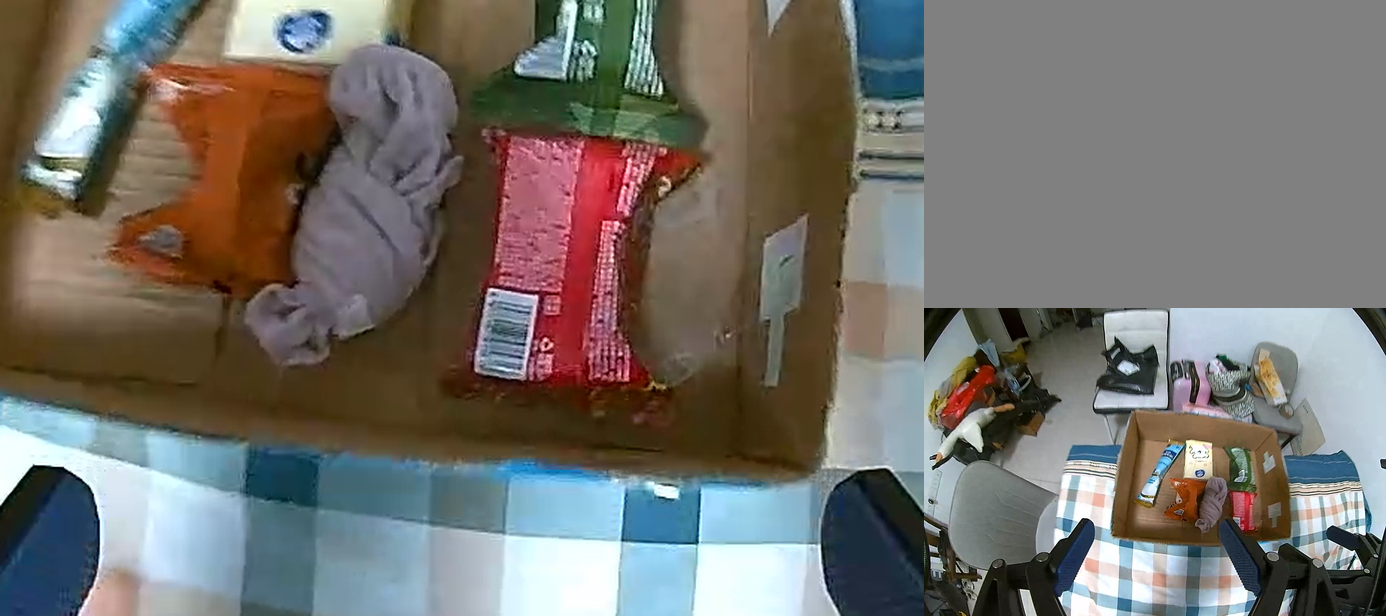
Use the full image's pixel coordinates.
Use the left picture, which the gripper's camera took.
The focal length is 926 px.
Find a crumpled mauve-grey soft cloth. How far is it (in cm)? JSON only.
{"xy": [376, 205], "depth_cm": 31.2}
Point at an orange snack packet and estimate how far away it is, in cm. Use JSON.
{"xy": [227, 199], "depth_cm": 30.8}
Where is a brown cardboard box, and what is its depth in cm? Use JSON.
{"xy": [808, 161], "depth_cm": 27.2}
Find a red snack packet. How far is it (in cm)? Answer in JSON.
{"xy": [570, 265], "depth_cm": 30.7}
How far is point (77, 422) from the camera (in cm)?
34.3
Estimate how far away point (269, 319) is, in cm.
31.0
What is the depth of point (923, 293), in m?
0.33
